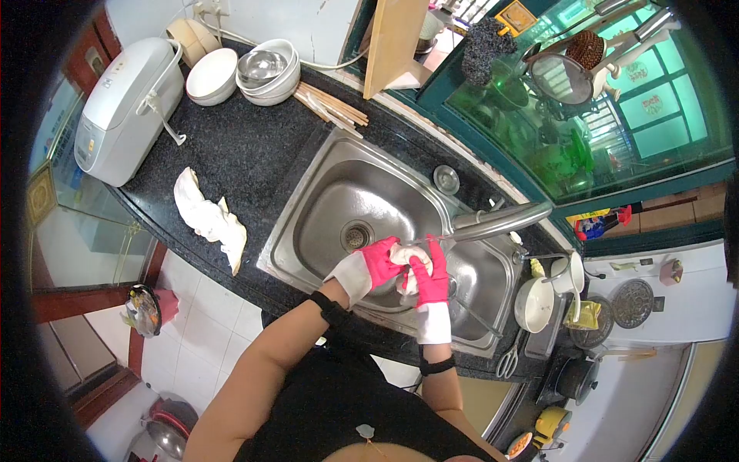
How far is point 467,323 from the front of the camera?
0.781 m

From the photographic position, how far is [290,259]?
0.482 metres

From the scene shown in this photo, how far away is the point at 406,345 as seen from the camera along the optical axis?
0.521 metres

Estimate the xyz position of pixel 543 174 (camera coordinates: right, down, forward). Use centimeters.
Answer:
(53.8, -18.3, 64.7)

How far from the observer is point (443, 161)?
2.006 feet

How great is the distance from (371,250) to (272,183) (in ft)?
0.869

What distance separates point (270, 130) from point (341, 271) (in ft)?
1.228

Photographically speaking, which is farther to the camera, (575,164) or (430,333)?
(575,164)

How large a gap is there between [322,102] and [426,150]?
0.990 ft

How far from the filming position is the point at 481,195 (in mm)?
660

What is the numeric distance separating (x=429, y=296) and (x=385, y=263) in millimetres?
117

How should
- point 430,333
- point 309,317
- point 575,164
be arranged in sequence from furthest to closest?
point 575,164 → point 430,333 → point 309,317

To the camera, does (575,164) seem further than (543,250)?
No

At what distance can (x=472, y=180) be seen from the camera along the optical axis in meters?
0.633

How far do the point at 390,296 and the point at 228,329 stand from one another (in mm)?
952

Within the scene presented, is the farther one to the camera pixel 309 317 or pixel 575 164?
pixel 575 164

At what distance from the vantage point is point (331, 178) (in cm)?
65.4

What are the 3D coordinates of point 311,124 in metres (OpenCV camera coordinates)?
(-0.175, -0.256, 0.516)

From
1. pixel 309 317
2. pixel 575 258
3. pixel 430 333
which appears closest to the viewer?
pixel 309 317

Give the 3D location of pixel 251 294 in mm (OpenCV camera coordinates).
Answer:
(-276, 137, 426)

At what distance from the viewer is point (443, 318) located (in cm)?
40.6

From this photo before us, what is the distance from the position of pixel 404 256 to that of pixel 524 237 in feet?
1.715

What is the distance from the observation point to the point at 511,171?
578mm
